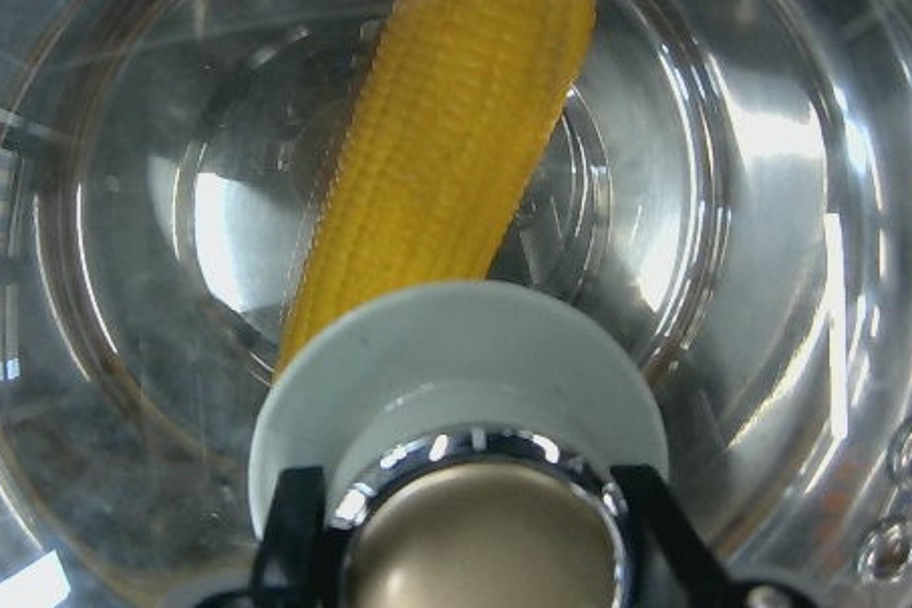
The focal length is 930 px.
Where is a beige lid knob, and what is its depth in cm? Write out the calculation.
Position in the image: (484, 562)
Edge pixels: (351, 556), (627, 556)
Size in pixels = 627 - 351 = 276 px
Physical size: about 3.8 cm
Distance from the camera = focal length * physical size / size in pixels = 930 * 3.8 / 276 = 12.8 cm
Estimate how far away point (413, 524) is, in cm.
12.6
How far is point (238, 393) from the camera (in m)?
0.279
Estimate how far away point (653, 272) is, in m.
0.293
